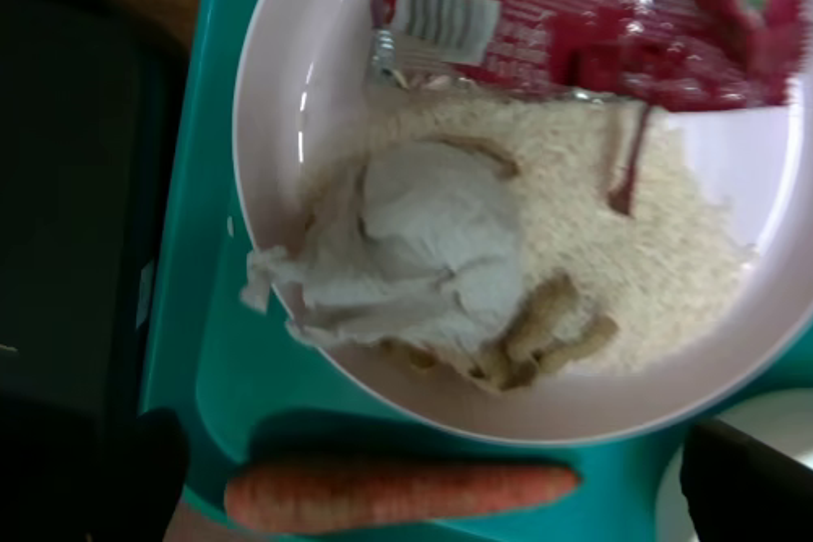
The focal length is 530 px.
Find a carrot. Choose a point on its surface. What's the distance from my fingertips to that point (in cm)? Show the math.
Where the fingertips would meet: at (431, 438), depth ≈ 9.5 cm
Carrot: at (307, 494), depth ≈ 18.0 cm
Forward = object depth - fingertip depth = 18.0 - 9.5 = 8.5 cm
Right of the fingertips ≈ -4.3 cm
Down from the fingertips ≈ 4.9 cm
Straight-line distance = √(forward² + right² + down²) = √(8.5² + (-4.3)² + 4.9²) = 10.7 cm
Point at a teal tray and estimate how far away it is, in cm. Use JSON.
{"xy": [257, 393], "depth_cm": 19.8}
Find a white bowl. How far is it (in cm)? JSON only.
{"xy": [794, 161], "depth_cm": 16.2}
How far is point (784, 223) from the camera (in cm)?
16.6
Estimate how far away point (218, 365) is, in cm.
19.5
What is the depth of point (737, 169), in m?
0.17
